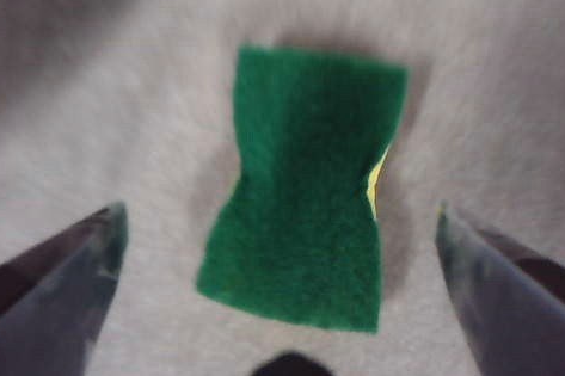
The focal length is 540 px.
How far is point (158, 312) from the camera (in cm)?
23.0
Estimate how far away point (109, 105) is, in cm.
24.9
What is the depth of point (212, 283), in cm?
19.8
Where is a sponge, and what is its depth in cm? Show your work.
Pixel: (305, 186)
Endpoints: (285, 321), (317, 51)
Apparent span = √((317 - 285)² + (321 - 51)²) = 272 px
Real span ≈ 9.9 cm
Distance from the camera = focal length · real span / apparent span = 540 · 9.9 / 272 = 19.7 cm
